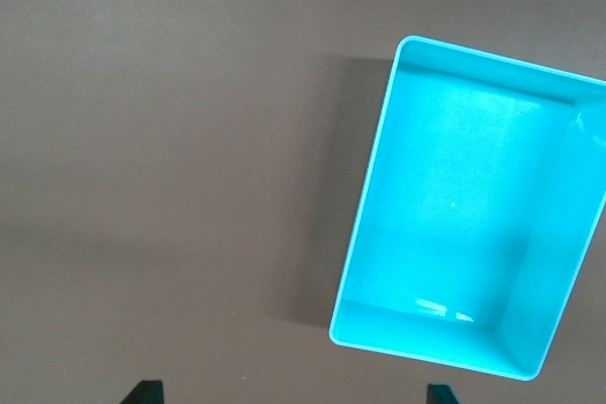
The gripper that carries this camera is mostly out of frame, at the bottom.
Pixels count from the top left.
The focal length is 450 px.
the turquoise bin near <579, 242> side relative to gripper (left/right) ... right
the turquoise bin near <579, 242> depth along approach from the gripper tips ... 0.30 meters
